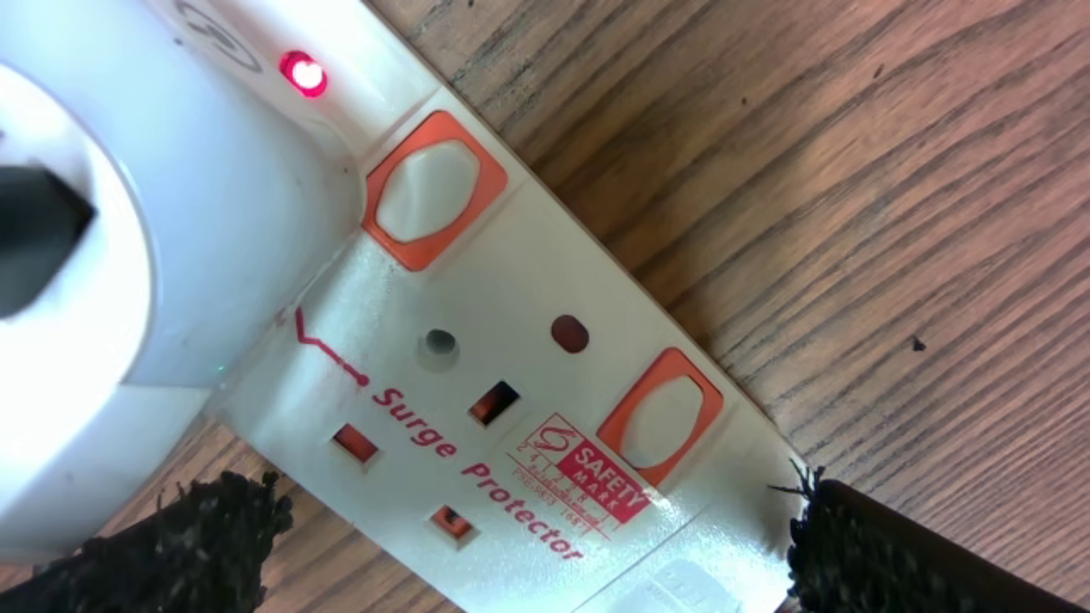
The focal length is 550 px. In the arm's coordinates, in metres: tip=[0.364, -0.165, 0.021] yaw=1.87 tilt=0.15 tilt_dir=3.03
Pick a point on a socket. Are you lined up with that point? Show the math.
Socket: at (513, 401)
Spot straight below the gripper: (539, 503)
Gap right in the picture ≈ -0.005 m
Gap up in the picture ≈ 0.019 m
Picture right, in the arm's axes = (cos(yaw), sin(yaw)) = (cos(1.87), sin(1.87)) = (-0.295, 0.956)
Picture up, in the arm's axes = (-sin(yaw), cos(yaw)) = (-0.956, -0.295)
Move = gap right · picture right + gap up · picture up = -0.005 · (-0.295, 0.956) + 0.019 · (-0.956, -0.295) = (-0.017, -0.010) m
New position = tip + move = (0.364, -0.165) + (-0.017, -0.010) = (0.347, -0.175) m
Length of the move = √((-0.017)² + (-0.010)²) = 0.01972 m
Lined up (within 0.02 m)? 0.01972 < 0.02, so yes
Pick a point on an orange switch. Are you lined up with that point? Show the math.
Orange switch: at (435, 189)
Spot straight below the gripper: (539, 503)
Gap right in the picture ≈ -0.016 m
Gap up in the picture ≈ 0.053 m
Picture right, in the arm's axes = (cos(yaw), sin(yaw)) = (cos(1.87), sin(1.87)) = (-0.295, 0.956)
Picture up, in the arm's axes = (-sin(yaw), cos(yaw)) = (-0.956, -0.295)
Move = gap right · picture right + gap up · picture up = -0.016 · (-0.295, 0.956) + 0.053 · (-0.956, -0.295) = (-0.046, -0.031) m
New position = tip + move = (0.364, -0.165) + (-0.046, -0.031) = (0.318, -0.196) m
Length of the move = √((-0.046)² + (-0.031)²) = 0.055 m
Lined up (within 0.02 m)? 0.055 ≥ 0.02, so no
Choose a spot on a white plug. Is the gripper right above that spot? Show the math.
White plug: at (120, 256)
Spot straight below the gripper: (539, 503)
Gap right in the picture ≈ -0.039 m
Gap up in the picture ≈ 0.051 m
Picture right, in the arm's axes = (cos(yaw), sin(yaw)) = (cos(1.87), sin(1.87)) = (-0.295, 0.956)
Picture up, in the arm's axes = (-sin(yaw), cos(yaw)) = (-0.956, -0.295)
Move = gap right · picture right + gap up · picture up = -0.039 · (-0.295, 0.956) + 0.051 · (-0.956, -0.295) = (-0.037, -0.052) m
New position = tip + move = (0.364, -0.165) + (-0.037, -0.052) = (0.327, -0.217) m
Length of the move = √((-0.037)² + (-0.052)²) = 0.064 m
Lined up (within 0.02 m)? 0.064 ≥ 0.02, so no
